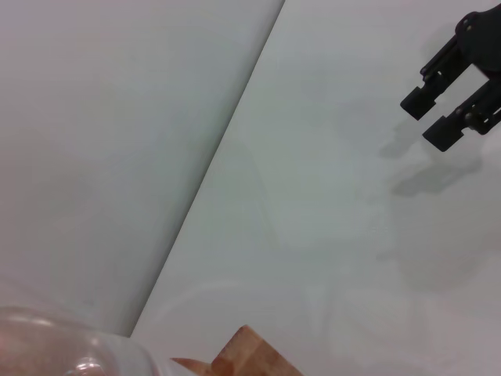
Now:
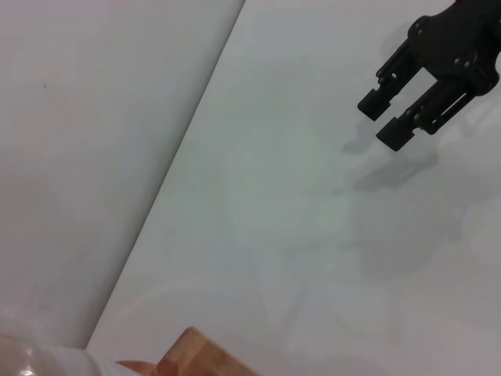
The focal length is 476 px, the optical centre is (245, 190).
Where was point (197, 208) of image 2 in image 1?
[236, 209]
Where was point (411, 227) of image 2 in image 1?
[453, 233]
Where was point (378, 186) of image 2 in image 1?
[419, 190]
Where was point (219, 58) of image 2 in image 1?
[256, 60]
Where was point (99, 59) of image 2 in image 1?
[146, 62]
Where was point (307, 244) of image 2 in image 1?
[347, 246]
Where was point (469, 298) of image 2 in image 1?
out of view
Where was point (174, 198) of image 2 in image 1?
[213, 198]
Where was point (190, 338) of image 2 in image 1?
[245, 337]
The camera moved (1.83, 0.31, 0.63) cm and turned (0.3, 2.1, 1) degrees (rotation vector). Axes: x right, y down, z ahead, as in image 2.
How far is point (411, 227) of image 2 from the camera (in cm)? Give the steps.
Match in image 1: (453, 233)
Lens distortion: small
Without the rotation = (453, 233) rotated by (-0.3, -2.1, -1) degrees = (433, 231)
Disparity in x = 433 − 411 = 22 px
Pixels from centre = 433 − 245 = 188 px
Depth = (focal length × move right − pixels from centre × move ahead) ÷ disparity = (476 × 1.83 − 188 × 0.63) ÷ 22 = (871.08 − 118.44) ÷ 22 = 752.64 ÷ 22 = 34.2 cm
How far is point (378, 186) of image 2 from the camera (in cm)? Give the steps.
Match in image 1: (419, 190)
Lens distortion: small
Without the rotation = (419, 190) rotated by (-0.3, -2.1, -1) degrees = (399, 190)
Disparity in x = 399 − 378 = 21 px
Pixels from centre = 399 − 245 = 154 px
Depth = (focal length × move right − pixels from centre × move ahead) ÷ disparity = (476 × 1.83 − 154 × 0.63) ÷ 21 = (871.08 − 97.02) ÷ 21 = 774.06 ÷ 21 = 36.9 cm
